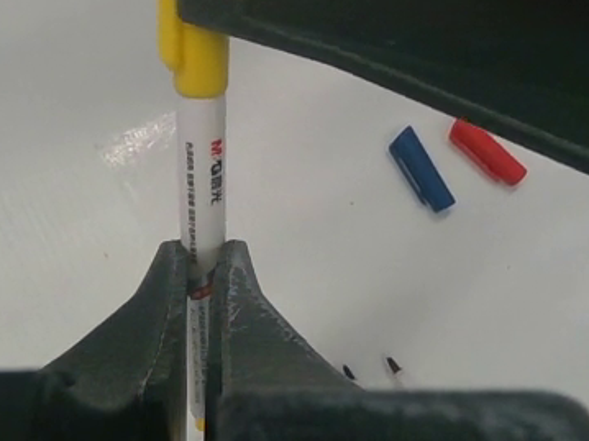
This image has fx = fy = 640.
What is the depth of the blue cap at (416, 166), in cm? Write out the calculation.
True span ≈ 4.0 cm
Edges: (398, 136), (443, 210)
Span in pixels = √((443 - 398)² + (210 - 136)²) = 87 px
Distance = focal length · true span / span in pixels = 640 · 4.0 / 87 = 29.4 cm
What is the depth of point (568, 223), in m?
0.304
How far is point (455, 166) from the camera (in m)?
0.306
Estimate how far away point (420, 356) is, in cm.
27.6
